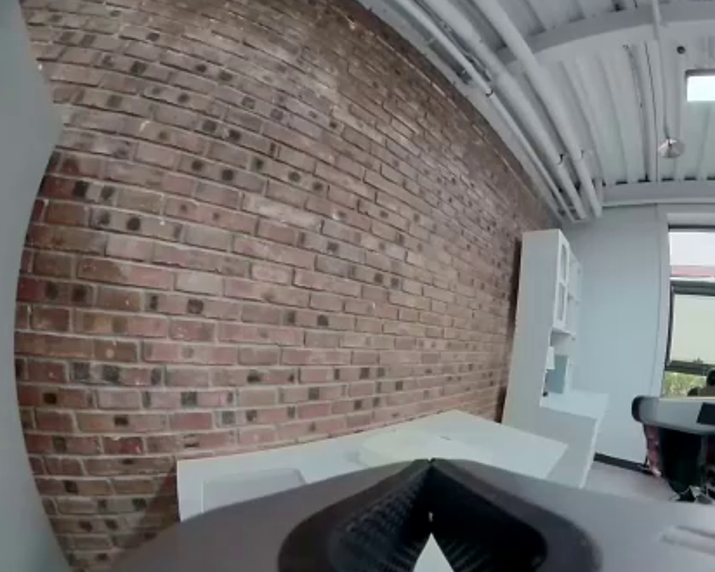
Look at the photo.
> How distant is the point at (x=509, y=189) from the point at (x=443, y=416)?
a: 161.9 centimeters b: 74.3 centimeters
a
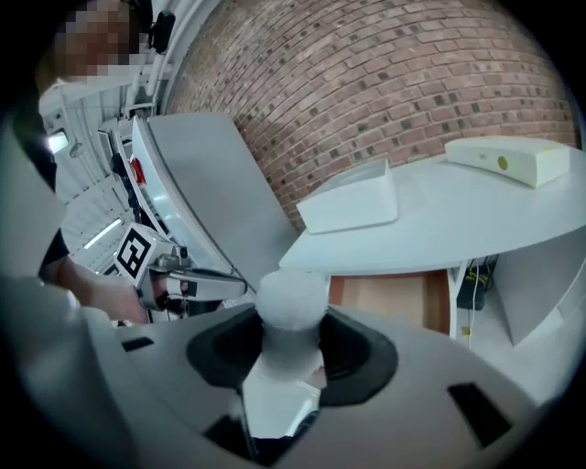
> How distant is the point at (x=407, y=231) from the point at (x=206, y=239)?
a: 257.5 centimeters b: 127.3 centimeters c: 521.0 centimeters d: 62.9 centimeters
d
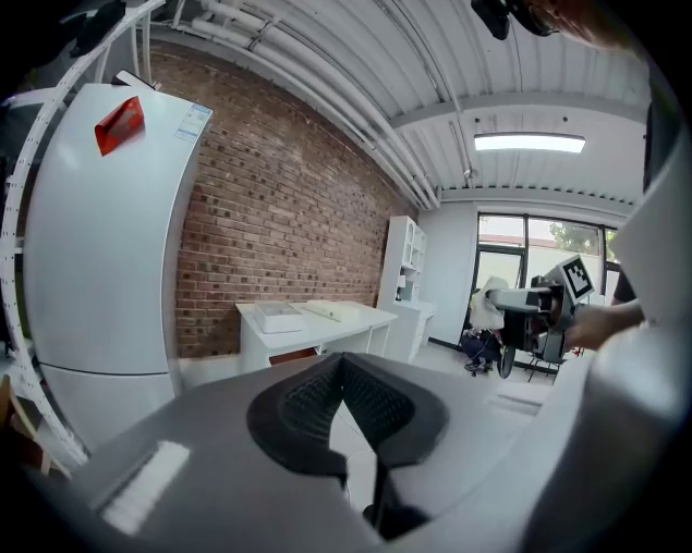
> How distant is the point at (x=201, y=198) from the point at (x=419, y=203)?
a: 1421.3 centimeters b: 334.6 centimeters c: 2929.5 centimeters d: 689.6 centimeters
b
